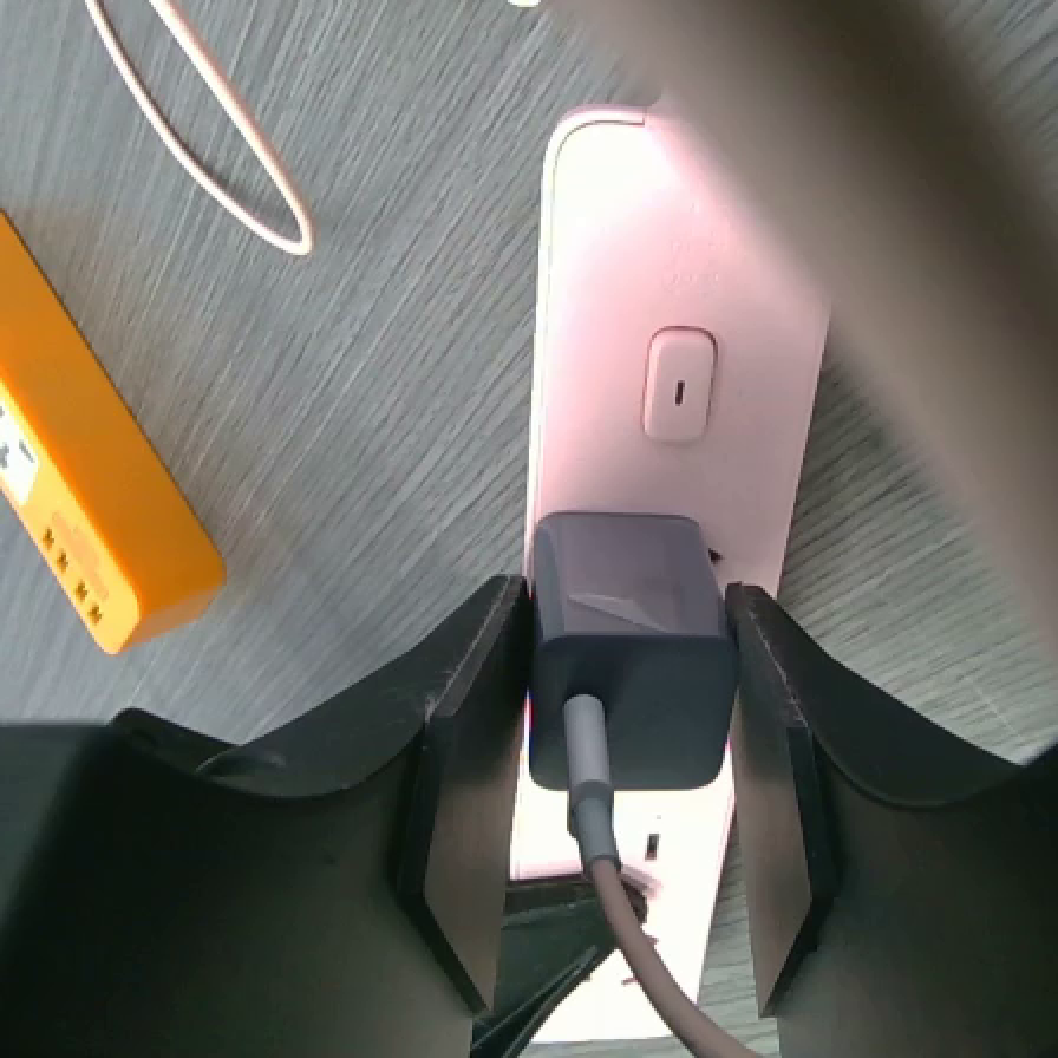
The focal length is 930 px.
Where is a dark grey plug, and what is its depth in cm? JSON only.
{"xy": [634, 638], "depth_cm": 12.4}
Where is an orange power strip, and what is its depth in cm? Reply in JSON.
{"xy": [72, 461], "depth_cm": 29.5}
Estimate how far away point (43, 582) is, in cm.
41.6
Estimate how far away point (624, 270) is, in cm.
13.8
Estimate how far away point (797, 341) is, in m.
0.144
